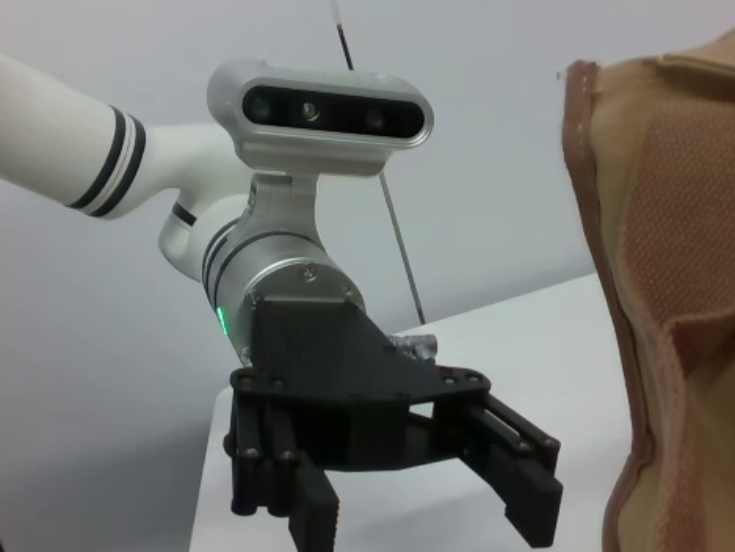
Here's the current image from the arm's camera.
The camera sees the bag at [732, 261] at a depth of 23.8 centimetres.
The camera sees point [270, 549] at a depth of 55.0 centimetres.
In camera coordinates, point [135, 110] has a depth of 81.8 centimetres.
